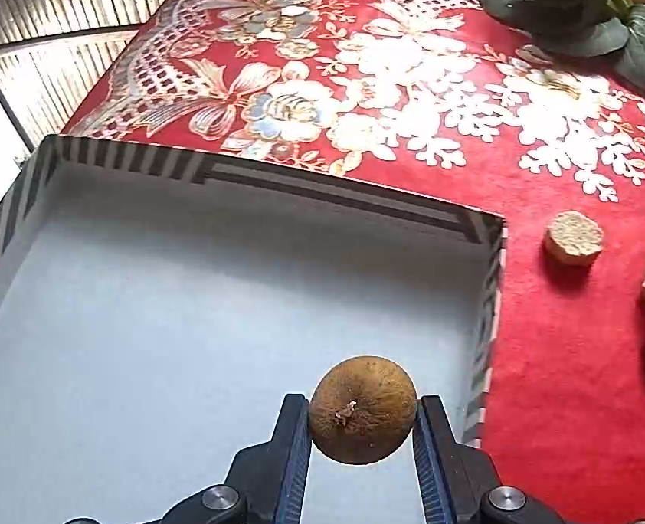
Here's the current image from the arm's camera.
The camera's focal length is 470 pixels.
The striped box located at x=120, y=158 — depth, in millimetres? Answer: 209
Depth to pixel x=44, y=272, please. I need it in millimetres. Answer: 207
how far away is the small brown round fruit located at x=363, y=409 from the camera in this shot
I need it in millimetres. Answer: 104
